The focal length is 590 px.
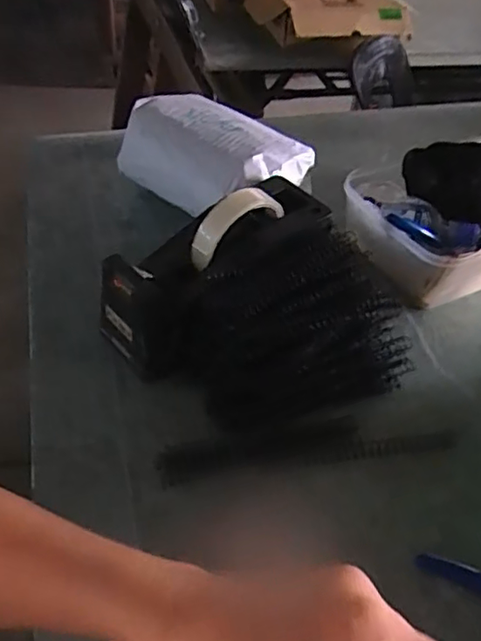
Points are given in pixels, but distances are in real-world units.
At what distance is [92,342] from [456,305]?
352 mm

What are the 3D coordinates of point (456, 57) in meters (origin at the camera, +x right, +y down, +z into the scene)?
(0.555, -0.676, 1.516)

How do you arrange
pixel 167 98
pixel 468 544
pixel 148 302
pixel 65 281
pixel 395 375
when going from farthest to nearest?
pixel 167 98, pixel 65 281, pixel 395 375, pixel 148 302, pixel 468 544

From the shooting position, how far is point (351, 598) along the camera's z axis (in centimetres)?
21.6

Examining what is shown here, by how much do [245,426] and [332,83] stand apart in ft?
4.051

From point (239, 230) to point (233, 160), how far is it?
0.428 feet

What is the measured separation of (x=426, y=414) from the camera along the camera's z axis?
1.570ft

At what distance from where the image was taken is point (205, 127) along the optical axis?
0.611 m

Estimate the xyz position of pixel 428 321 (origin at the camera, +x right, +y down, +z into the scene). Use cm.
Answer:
(17.7, 0.0, 56.3)

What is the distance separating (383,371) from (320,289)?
0.282 ft

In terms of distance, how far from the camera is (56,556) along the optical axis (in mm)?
262

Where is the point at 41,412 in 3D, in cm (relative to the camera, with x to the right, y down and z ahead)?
(-15.8, 7.3, 46.9)

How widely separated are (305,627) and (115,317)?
0.311 meters

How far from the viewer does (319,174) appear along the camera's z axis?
2.571 feet

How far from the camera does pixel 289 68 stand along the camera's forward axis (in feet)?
4.543

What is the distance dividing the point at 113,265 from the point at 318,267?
16.8cm

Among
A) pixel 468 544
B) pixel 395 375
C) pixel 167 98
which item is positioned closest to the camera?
pixel 468 544

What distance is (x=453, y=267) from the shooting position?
0.518 m

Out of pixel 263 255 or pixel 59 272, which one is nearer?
pixel 263 255

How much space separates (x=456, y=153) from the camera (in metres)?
0.643

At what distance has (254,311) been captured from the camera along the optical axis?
1.467ft

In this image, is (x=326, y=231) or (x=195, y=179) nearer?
(x=326, y=231)
